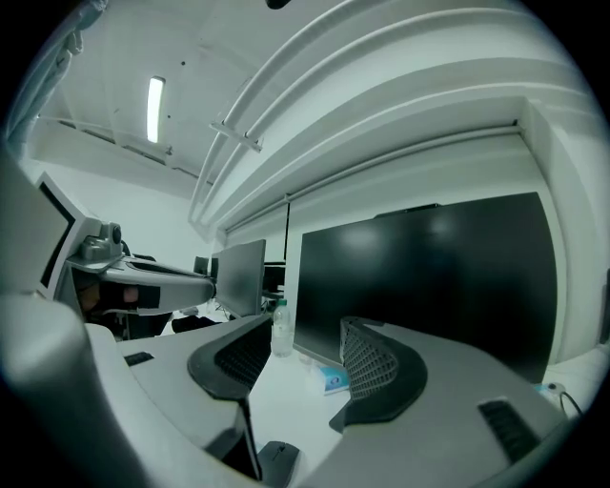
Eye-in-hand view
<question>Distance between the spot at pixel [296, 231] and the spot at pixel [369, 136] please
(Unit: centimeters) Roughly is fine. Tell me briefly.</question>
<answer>Approximately 81 cm.</answer>
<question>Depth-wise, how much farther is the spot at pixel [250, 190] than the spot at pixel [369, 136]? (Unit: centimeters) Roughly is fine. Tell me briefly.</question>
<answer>87 cm farther.</answer>
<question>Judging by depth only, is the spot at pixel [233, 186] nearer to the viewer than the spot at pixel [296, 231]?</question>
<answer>No.</answer>
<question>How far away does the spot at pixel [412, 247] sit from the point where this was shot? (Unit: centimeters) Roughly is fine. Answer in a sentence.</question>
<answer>It's 21 cm away.</answer>
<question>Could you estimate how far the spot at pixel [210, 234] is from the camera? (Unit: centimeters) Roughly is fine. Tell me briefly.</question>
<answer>Roughly 258 cm.</answer>
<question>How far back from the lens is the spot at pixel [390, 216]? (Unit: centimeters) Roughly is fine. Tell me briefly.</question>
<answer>25 cm.</answer>
